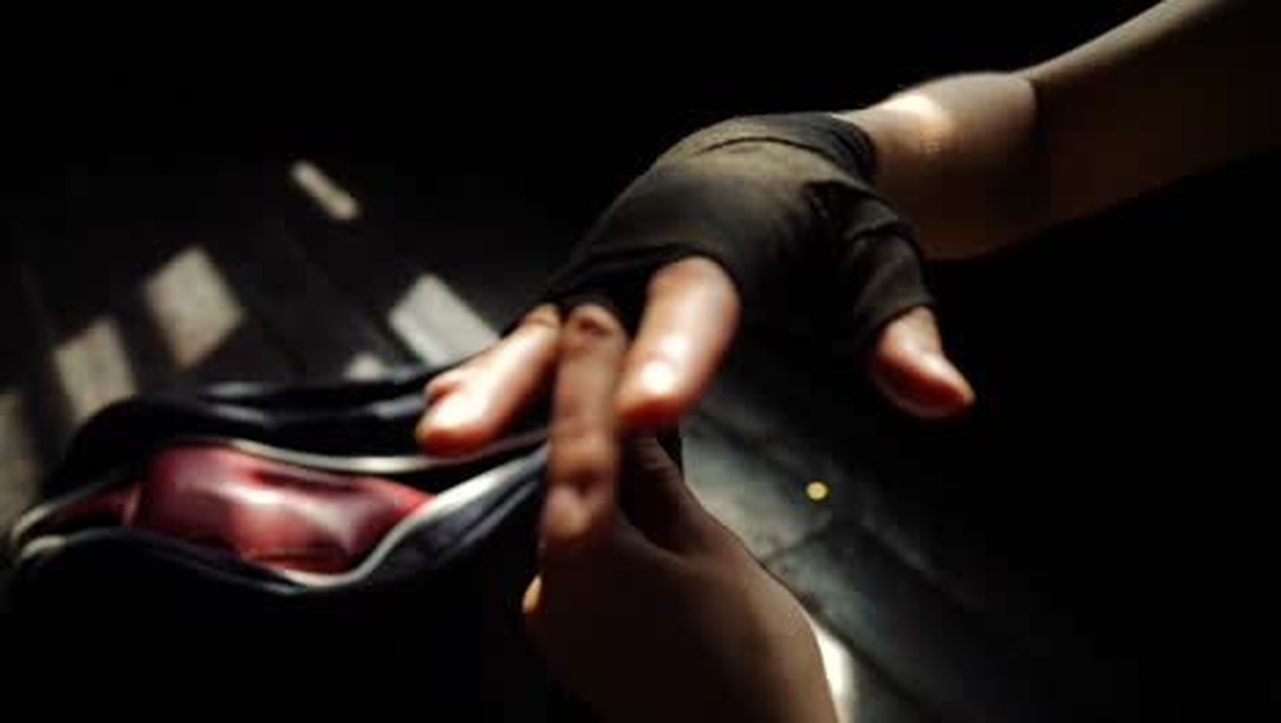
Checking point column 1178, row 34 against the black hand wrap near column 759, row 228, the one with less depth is the black hand wrap near column 759, row 228.
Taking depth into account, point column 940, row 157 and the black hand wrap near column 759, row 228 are 0.192 m apart.
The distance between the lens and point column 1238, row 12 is 0.571 m.
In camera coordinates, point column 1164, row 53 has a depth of 0.588 m.
